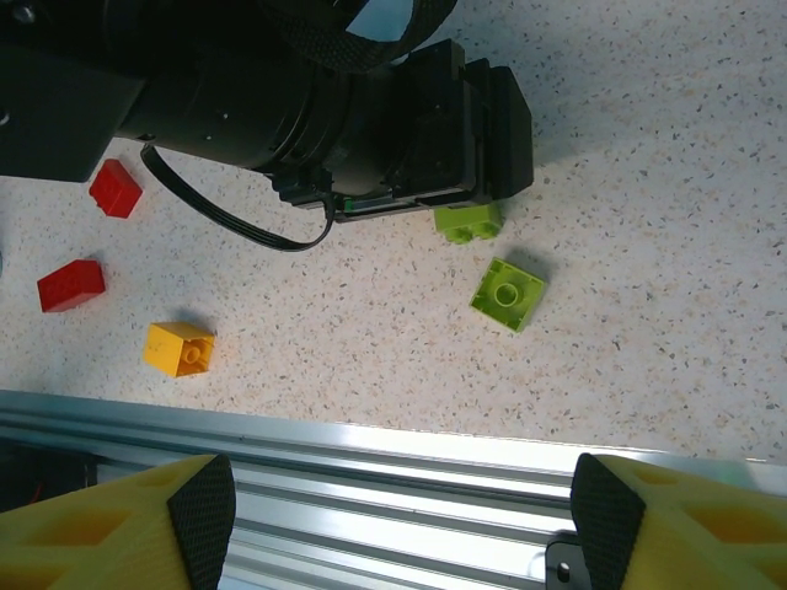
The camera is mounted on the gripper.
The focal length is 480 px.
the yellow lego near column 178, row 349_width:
4.8 centimeters
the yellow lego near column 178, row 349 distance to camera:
36.0 centimeters
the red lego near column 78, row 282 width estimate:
3.6 centimeters
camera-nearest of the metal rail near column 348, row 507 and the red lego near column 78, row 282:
the metal rail
